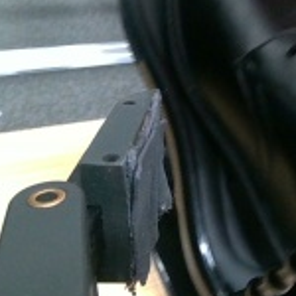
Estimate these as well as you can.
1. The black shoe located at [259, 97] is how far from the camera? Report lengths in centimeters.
24.3
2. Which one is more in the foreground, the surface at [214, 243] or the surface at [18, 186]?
surface at [214, 243]
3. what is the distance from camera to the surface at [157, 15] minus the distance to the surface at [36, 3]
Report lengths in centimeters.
-117.5
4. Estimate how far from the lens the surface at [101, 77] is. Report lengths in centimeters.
134.8
